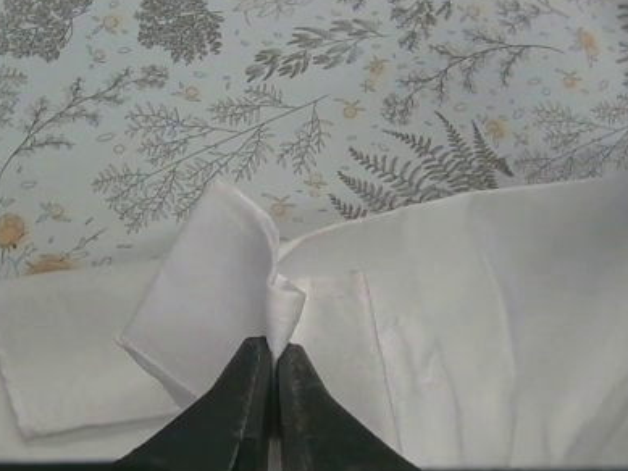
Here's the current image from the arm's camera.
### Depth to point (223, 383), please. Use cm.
11.0 cm

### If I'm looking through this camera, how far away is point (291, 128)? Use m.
0.429 m

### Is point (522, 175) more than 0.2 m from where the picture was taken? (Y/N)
Y

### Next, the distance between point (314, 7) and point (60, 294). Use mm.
265 mm

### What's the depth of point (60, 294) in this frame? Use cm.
35.9 cm

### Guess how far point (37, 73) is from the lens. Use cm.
39.9 cm

